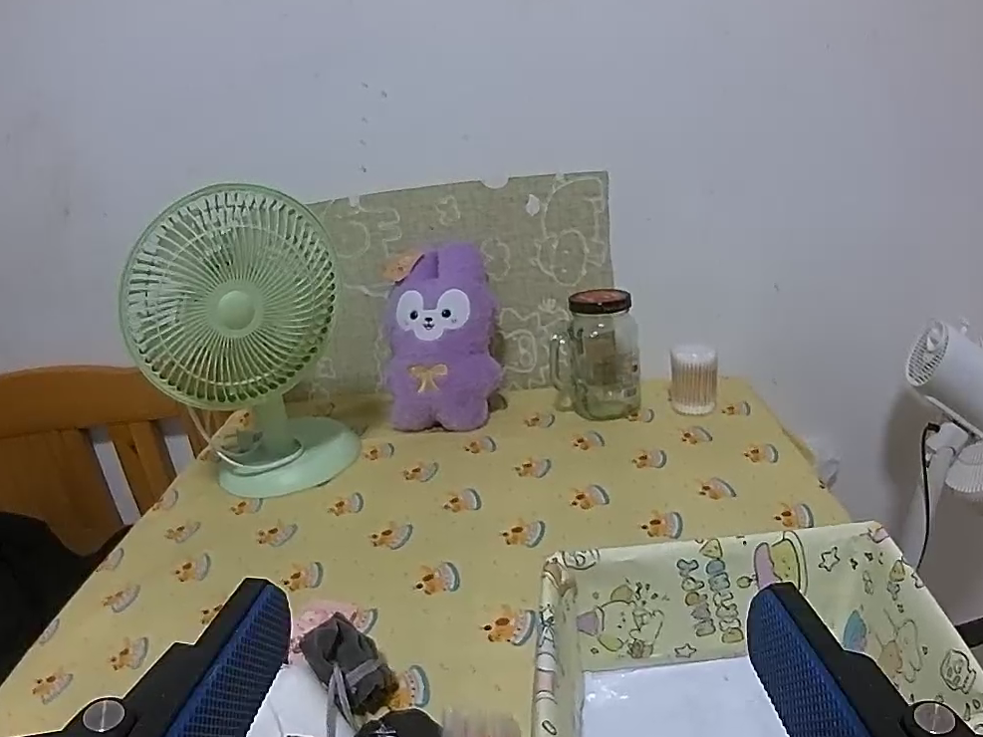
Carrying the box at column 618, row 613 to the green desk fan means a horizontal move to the left in the frame.
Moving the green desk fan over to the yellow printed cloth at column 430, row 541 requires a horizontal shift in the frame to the right.
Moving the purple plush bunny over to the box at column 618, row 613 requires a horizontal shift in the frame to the right.
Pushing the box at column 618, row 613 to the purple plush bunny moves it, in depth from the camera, farther
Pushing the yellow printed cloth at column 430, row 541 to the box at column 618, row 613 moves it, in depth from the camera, closer
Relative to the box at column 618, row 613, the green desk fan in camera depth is farther.
